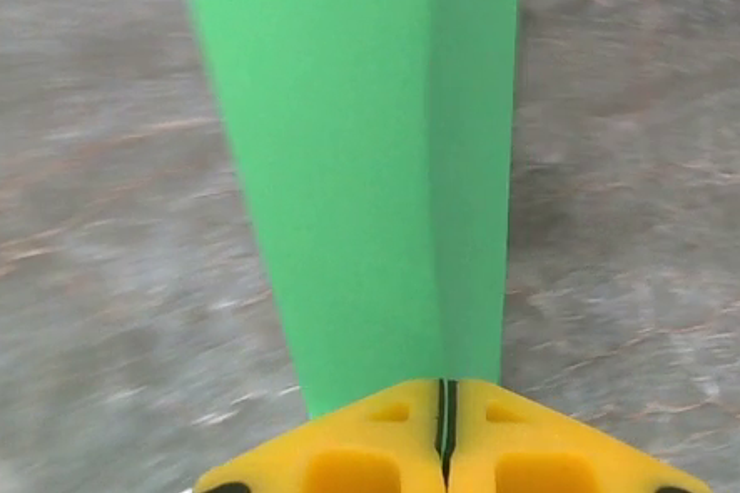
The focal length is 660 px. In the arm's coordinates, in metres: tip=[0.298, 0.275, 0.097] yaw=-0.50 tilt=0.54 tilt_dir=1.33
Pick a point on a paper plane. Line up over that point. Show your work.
Paper plane: at (381, 106)
Where the gripper would land: (499, 319)
Gap right in the picture ≈ -0.032 m
Gap up in the picture ≈ 0.058 m
Picture right, in the arm's axes = (cos(yaw), sin(yaw)) = (cos(-0.50), sin(-0.50)) = (0.878, -0.479)
Picture up, in the arm's axes = (-sin(yaw), cos(yaw)) = (0.479, 0.878)
Move = gap right * picture right + gap up * picture up = -0.032 * (0.878, -0.479) + 0.058 * (0.479, 0.878) = (0.000, 0.066) m
Target = tip + move = (0.298, 0.275) + (0.000, 0.066) = (0.298, 0.341) m
Distance to move = sqrt(0.000^2 + 0.066^2) = 0.066 m
Already lined up (within 0.02 m)? 0.066 >= 0.02, so no
